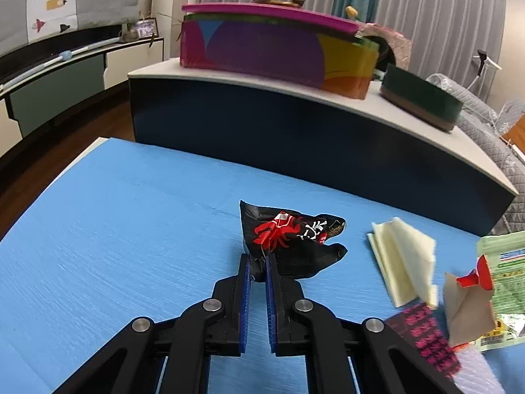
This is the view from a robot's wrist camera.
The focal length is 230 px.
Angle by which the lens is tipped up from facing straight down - 48°
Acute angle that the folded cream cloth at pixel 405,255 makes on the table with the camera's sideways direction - 79°
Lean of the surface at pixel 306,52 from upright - 2°
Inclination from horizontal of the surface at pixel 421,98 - 85°
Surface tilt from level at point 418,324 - 31°
